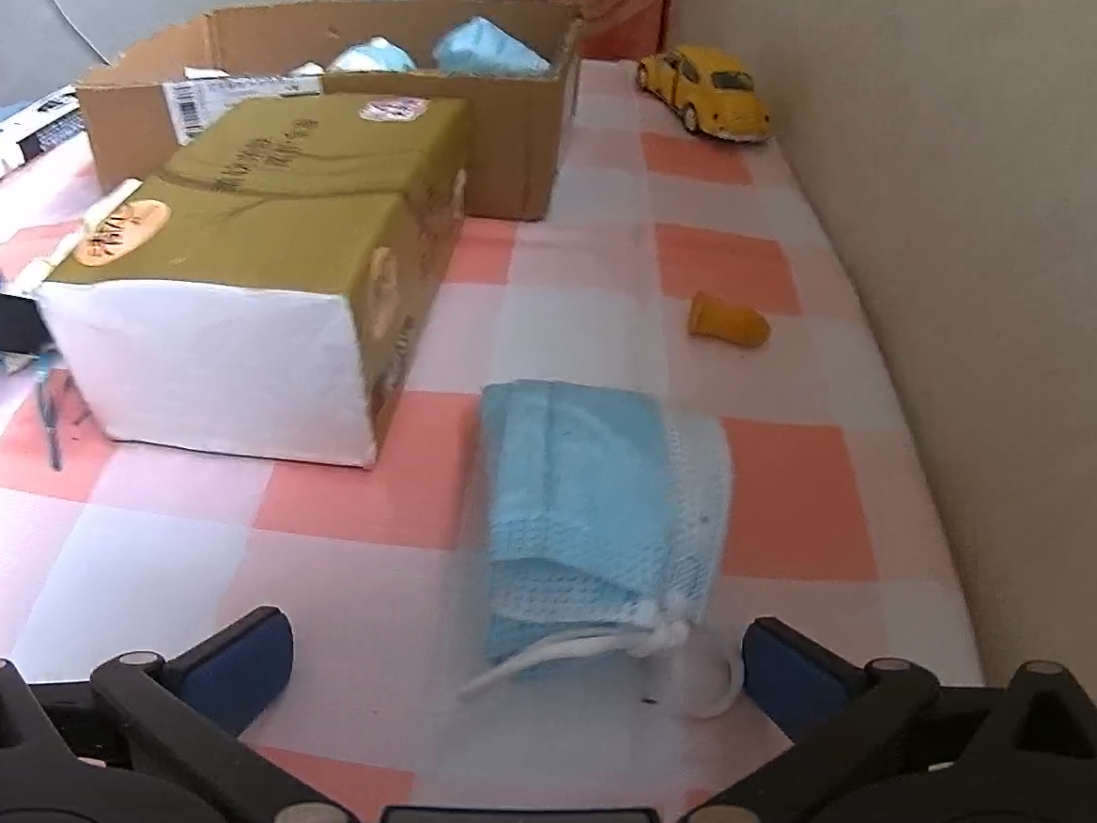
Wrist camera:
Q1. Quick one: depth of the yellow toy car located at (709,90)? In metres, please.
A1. 0.341 metres.

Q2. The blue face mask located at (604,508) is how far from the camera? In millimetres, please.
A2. 139 millimetres.

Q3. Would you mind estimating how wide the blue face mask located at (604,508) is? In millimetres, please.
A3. 48 millimetres.

